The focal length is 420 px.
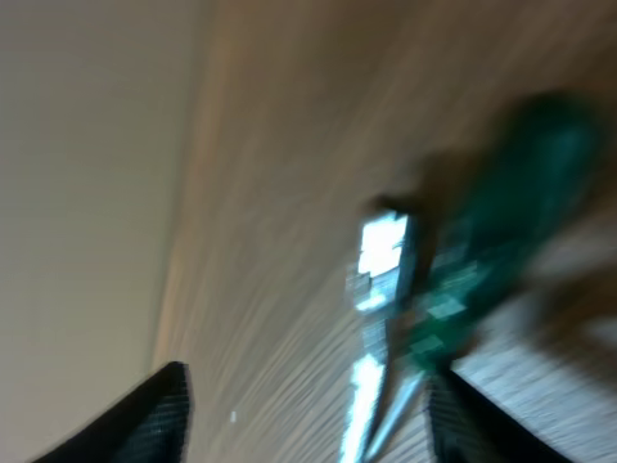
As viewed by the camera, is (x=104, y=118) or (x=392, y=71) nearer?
(x=392, y=71)

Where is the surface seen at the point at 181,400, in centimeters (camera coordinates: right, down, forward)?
(-2.7, 3.6, 8.8)

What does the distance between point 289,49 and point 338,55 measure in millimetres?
25

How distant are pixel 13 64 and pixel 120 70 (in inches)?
1.52

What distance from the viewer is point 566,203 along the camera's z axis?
3.41 inches

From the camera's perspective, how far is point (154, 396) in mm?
74

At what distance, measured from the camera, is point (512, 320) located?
0.335ft

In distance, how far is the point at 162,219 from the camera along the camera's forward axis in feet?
0.835

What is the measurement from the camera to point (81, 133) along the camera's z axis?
18.7 cm

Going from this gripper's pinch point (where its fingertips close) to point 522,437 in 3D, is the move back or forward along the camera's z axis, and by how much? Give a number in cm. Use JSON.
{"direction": "back", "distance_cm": 3.3}

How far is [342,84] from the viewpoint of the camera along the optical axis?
131mm

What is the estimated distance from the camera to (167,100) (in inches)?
7.94

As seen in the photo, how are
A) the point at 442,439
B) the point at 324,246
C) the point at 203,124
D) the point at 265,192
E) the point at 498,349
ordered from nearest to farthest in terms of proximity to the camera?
the point at 442,439 → the point at 498,349 → the point at 324,246 → the point at 265,192 → the point at 203,124

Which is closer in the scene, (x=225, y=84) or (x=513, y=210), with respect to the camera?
(x=513, y=210)

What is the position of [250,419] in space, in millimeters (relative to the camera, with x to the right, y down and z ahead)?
(-32, 103, 227)

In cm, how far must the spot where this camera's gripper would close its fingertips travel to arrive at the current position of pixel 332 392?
7.7

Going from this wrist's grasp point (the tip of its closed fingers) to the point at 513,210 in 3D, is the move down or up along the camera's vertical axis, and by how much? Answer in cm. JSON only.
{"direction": "up", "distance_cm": 3.9}

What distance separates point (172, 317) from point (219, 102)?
16.7cm

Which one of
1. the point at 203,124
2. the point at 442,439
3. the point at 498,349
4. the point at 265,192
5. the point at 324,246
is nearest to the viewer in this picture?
the point at 442,439

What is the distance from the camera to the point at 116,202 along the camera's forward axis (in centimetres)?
22.5

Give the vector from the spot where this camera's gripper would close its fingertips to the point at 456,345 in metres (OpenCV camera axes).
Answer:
(0.040, -0.004, 0.018)

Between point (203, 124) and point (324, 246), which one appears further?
point (203, 124)

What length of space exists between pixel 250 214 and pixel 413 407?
10.3 cm

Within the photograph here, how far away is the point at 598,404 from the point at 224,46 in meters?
0.177

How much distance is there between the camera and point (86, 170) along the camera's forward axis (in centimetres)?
20.1

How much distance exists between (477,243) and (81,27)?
0.534 ft

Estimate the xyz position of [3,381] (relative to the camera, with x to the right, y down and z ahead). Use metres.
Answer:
(-0.199, 0.098, 0.270)
